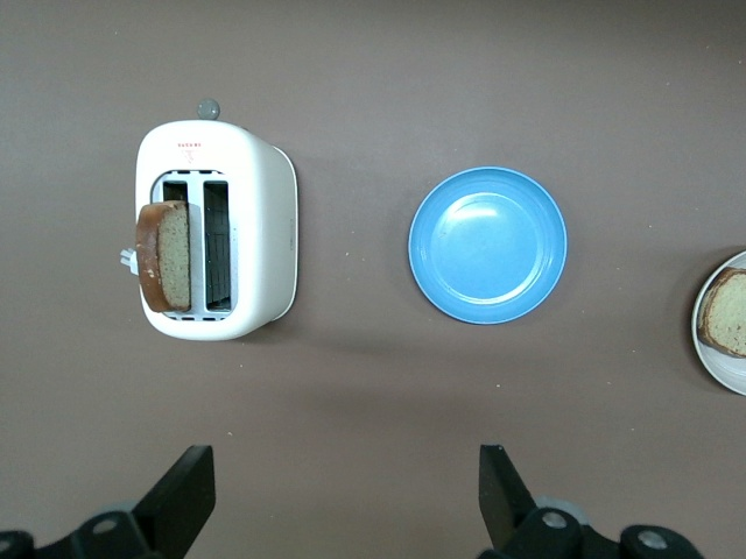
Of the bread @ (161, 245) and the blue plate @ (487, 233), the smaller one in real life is the bread.
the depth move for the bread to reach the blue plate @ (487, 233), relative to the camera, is farther
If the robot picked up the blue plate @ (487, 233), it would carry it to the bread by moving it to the left in the frame.
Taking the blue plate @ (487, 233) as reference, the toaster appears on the left side in the photo.
